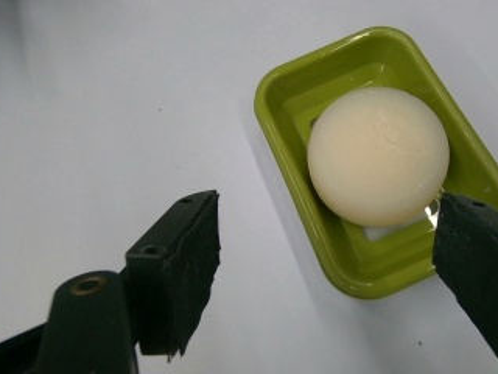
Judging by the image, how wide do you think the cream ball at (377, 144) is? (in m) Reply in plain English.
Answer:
0.063 meters or so.
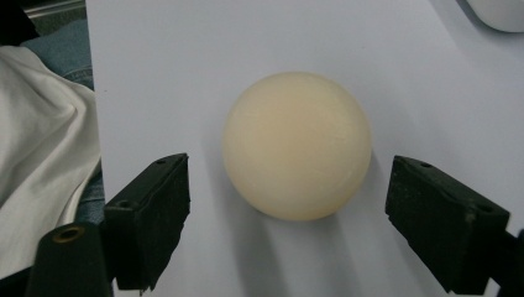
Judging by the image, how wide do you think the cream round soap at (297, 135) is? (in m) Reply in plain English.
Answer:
0.062 meters or so.
